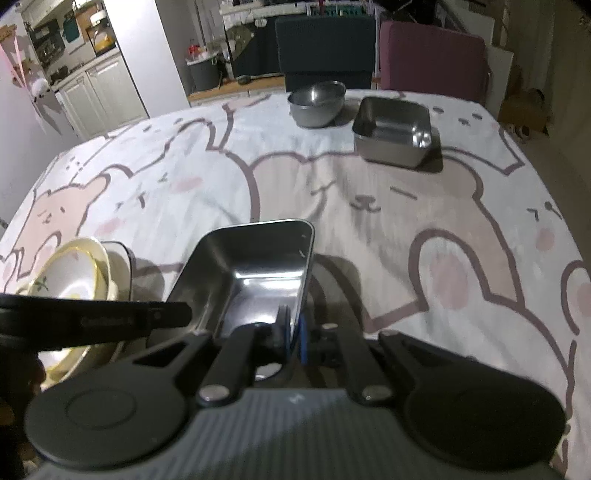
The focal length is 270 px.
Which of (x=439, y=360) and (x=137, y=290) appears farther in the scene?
(x=137, y=290)

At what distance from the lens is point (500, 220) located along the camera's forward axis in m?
0.26

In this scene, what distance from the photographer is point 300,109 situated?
37.1 centimetres

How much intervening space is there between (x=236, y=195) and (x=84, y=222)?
283 millimetres

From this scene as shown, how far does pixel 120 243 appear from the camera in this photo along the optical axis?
258 millimetres

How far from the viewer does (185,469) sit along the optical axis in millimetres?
33

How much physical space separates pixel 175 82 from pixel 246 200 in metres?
2.05

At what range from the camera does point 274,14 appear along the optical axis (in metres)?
1.34

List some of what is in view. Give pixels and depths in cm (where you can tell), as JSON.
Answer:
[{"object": "small square tin", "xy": [393, 131], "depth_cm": 38.0}, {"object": "round steel bowl", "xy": [317, 103]}]

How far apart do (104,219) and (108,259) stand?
183 mm

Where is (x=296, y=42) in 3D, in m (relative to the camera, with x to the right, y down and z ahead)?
(0.004, -0.802, 0.837)

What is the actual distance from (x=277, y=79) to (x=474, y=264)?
6.641 feet

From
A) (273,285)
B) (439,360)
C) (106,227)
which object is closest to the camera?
(439,360)

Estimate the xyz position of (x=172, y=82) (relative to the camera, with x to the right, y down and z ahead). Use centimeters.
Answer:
(-96.0, -130.8, 169.5)

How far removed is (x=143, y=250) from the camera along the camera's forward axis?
1.001ft

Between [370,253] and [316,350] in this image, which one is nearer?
[316,350]

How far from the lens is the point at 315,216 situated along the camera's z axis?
29.8cm

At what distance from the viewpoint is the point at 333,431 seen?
4.5 cm
